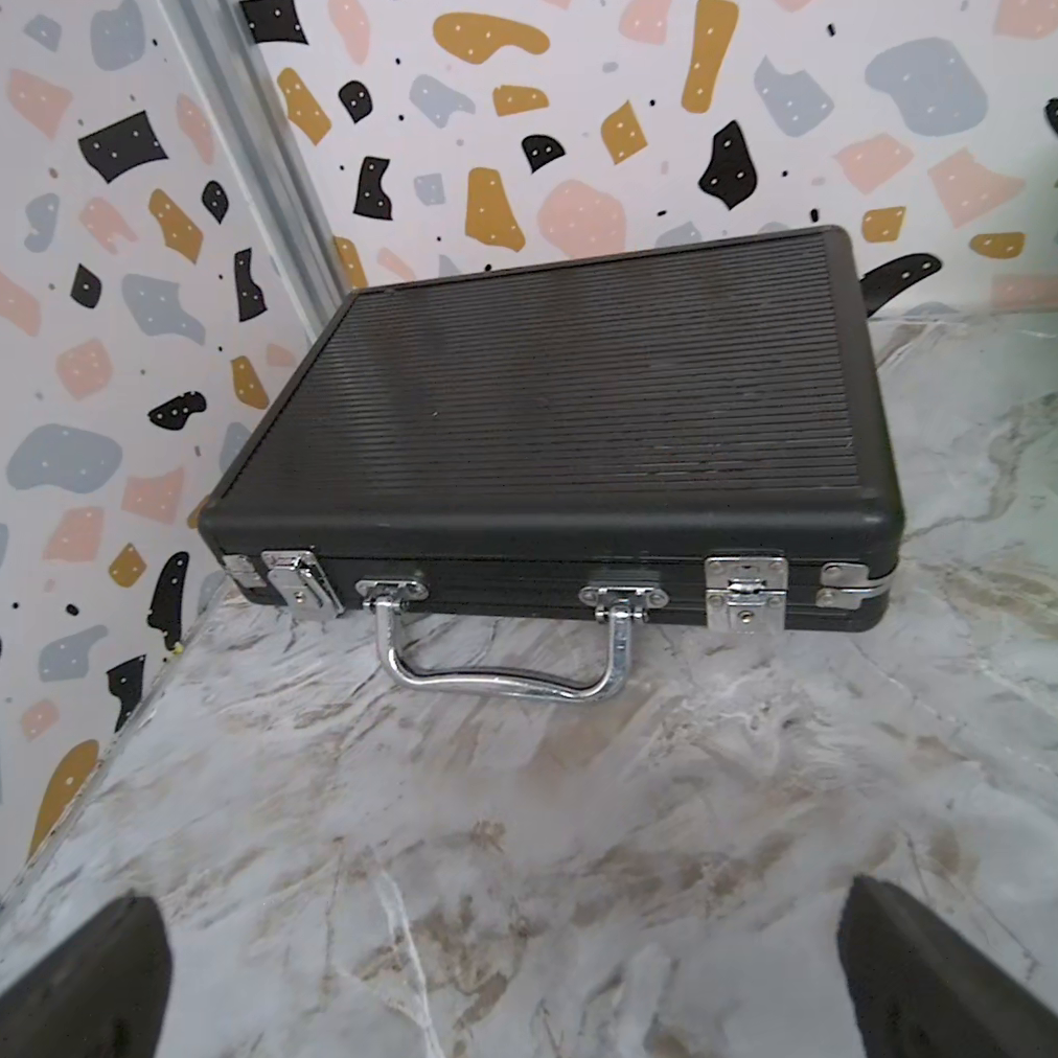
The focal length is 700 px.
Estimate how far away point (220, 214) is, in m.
0.448
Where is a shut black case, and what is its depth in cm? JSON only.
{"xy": [580, 398], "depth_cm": 31.4}
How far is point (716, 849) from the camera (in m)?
0.234
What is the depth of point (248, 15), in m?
0.414
